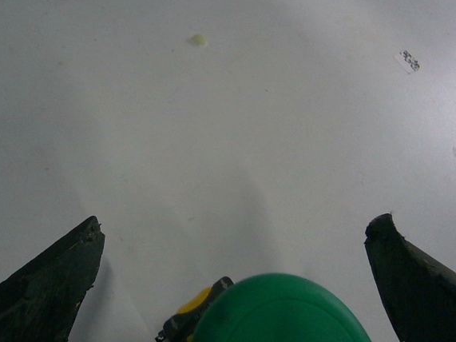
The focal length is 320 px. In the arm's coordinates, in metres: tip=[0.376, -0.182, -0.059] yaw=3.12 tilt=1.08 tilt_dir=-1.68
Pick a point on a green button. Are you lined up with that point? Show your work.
Green button: at (280, 310)
Spot straight below the gripper: (211, 260)
Offset right in the image ≈ 0.004 m
Offset up in the image ≈ -0.026 m
Image right, in the arm's axes = (cos(yaw), sin(yaw)) = (cos(3.12), sin(3.12)) = (-1.000, 0.022)
Image up, in the arm's axes = (-sin(yaw), cos(yaw)) = (-0.022, -1.000)
Move = offset right × image right + offset up × image up = 0.004 × (-1.000, 0.022) + (-0.026) × (-0.022, -1.000) = (-0.003, 0.026) m
New position = tip + move = (0.376, -0.182) + (-0.003, 0.026) = (0.373, -0.156) m
Distance to move = √((-0.003)² + 0.026²) = 0.026 m
Lined up (within 0.02 m)? 0.026 ≥ 0.02, so no
